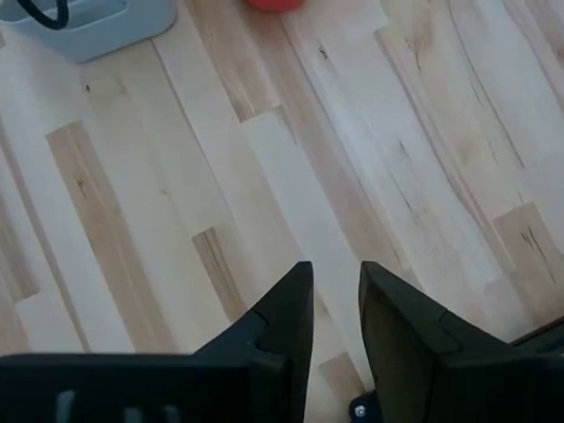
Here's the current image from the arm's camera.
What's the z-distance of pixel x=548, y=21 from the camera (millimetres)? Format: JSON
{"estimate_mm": 361}
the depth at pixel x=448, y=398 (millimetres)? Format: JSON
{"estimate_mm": 59}
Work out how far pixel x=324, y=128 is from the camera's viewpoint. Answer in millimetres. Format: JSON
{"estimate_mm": 366}
